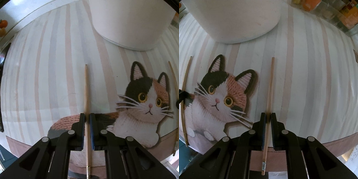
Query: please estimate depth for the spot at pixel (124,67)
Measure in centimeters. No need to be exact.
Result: 13 cm
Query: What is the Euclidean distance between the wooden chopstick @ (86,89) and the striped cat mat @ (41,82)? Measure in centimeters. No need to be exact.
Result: 9 cm
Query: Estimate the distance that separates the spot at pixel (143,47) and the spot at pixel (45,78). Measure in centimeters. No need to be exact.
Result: 20 cm
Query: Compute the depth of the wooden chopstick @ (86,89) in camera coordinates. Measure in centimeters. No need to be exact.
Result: 13 cm
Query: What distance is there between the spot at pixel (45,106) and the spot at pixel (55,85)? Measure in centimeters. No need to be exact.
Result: 5 cm
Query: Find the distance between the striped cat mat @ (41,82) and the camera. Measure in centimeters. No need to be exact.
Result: 15 cm
